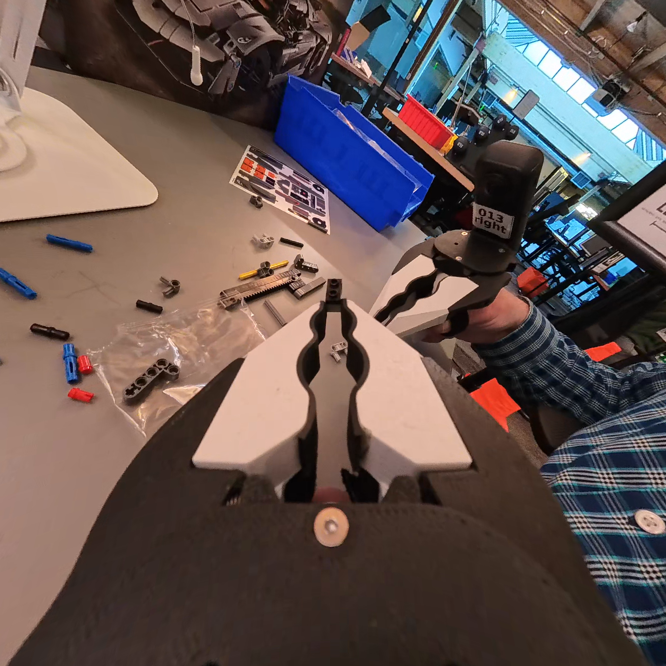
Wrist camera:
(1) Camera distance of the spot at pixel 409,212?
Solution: 0.589 m.
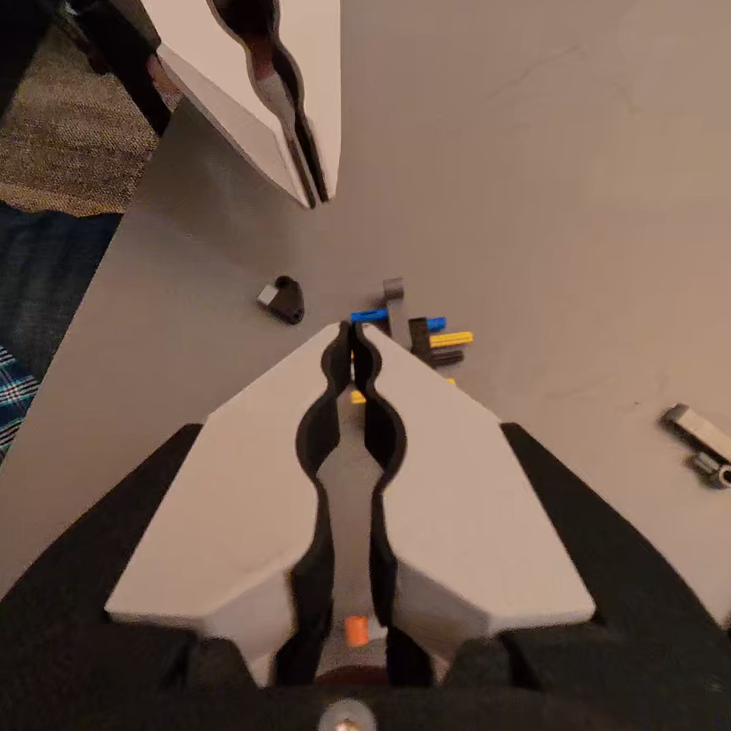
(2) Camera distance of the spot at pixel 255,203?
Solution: 0.260 m.
